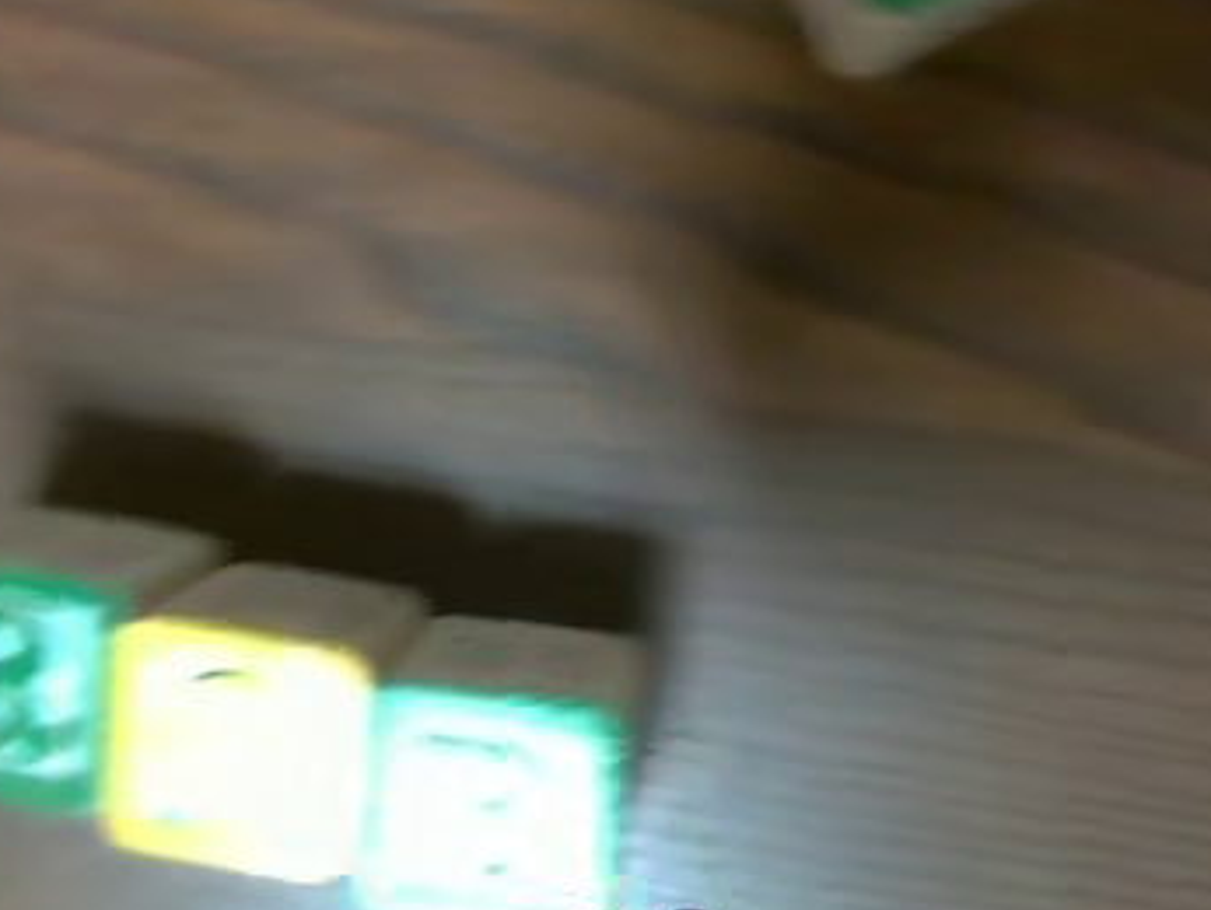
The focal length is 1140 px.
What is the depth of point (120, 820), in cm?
13.9
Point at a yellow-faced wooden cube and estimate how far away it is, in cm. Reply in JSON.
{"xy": [250, 663], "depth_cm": 13.2}
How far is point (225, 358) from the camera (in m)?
0.155
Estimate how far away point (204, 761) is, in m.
0.136
